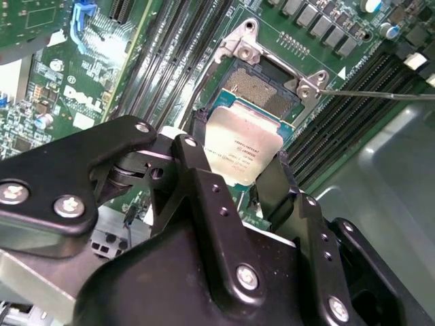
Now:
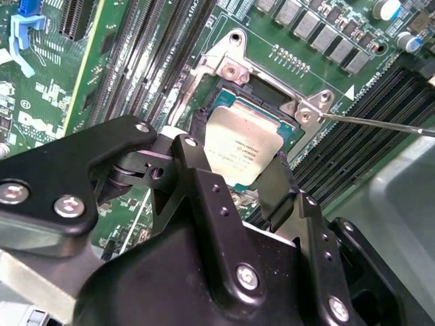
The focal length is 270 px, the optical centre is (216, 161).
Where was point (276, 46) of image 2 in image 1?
[283, 33]
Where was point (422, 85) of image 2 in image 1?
[400, 67]
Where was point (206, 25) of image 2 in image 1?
[227, 14]
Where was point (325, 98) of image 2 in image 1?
[321, 78]
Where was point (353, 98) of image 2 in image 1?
[344, 77]
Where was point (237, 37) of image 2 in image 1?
[251, 25]
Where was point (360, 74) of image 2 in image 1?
[350, 57]
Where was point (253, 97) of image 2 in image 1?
[262, 75]
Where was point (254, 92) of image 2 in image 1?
[263, 71]
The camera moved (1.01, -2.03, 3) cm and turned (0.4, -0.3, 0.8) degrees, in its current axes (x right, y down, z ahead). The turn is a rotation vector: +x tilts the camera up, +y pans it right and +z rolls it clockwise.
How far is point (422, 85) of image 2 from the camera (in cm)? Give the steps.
Match in image 1: (400, 67)
Lens distortion: small
With the camera's turn undone = (400, 67) rotated by (-0.4, 0.3, -0.8) degrees = (400, 66)
Parallax in x = 400 - 422 = -22 px
Pixels from centre = 400 - 216 = 184 px
Depth = (focal length · move right - pixels from centre · move ahead) / parallax = (270 · 1.01 - 184 · 3) / (-22) = (272.7 - 552) / (-22) = -279.3 / (-22) = 12.7 cm
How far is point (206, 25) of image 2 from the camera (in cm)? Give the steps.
Match in image 1: (227, 14)
Lens distortion: small
With the camera's turn undone = (227, 14) rotated by (-0.4, 0.3, -0.8) degrees = (226, 16)
Parallax in x = 226 - 206 = 20 px
Pixels from centre = 226 - 216 = 10 px
Depth = (focal length · move right - pixels from centre · move ahead) / parallax = (270 · 1.01 - 10 · 3) / 20 = (272.7 - 30) / 20 = 242.7 / 20 = 12.1 cm
